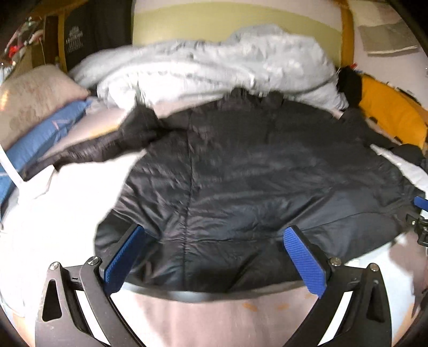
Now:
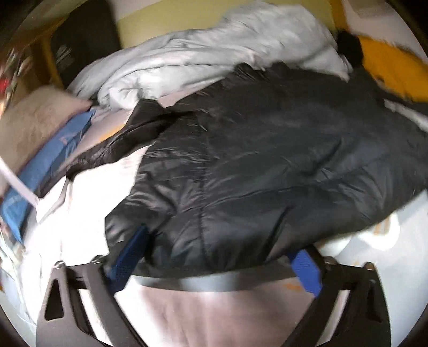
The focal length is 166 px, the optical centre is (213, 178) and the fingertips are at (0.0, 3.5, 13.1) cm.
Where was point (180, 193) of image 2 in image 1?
[166, 222]
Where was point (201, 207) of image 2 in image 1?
[185, 241]
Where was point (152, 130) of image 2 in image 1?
[143, 140]
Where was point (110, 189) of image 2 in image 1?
[96, 192]
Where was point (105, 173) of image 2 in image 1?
[92, 173]
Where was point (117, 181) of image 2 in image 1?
[104, 186]
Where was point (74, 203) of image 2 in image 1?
[58, 195]
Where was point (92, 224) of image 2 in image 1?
[75, 222]
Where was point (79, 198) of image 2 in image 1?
[63, 191]
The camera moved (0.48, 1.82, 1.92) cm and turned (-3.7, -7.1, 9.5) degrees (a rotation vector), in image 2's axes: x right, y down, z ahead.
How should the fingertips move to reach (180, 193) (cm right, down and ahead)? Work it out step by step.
In image 1: (166, 222)
Lens distortion: too large to triangulate
Depth by eye ≈ 14.3 cm
Right of the camera = (x − centre x) × depth / focal length = (180 − 213) × 14.3 / 166 = -2.8 cm
Down from the camera = (y − centre y) × depth / focal length = (193 − 178) × 14.3 / 166 = 1.3 cm
From the fingertips = (right, down, depth) − fingertips = (-2.8, 1.3, 14.3) − (0.0, 3.5, 13.1) = (-2.8, -2.2, 1.2) cm
Would the fingertips close on that exact spot? no
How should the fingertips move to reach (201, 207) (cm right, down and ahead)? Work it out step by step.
In image 1: (185, 241)
Lens distortion: too large to triangulate
Depth by eye ≈ 12.3 cm
Right of the camera = (x − centre x) × depth / focal length = (201 − 213) × 12.3 / 166 = -0.9 cm
Down from the camera = (y − centre y) × depth / focal length = (207 − 178) × 12.3 / 166 = 2.1 cm
From the fingertips = (right, down, depth) − fingertips = (-0.9, 2.1, 12.3) − (0.0, 3.5, 13.1) = (-0.9, -1.4, -0.8) cm
Would the fingertips close on that exact spot? maybe
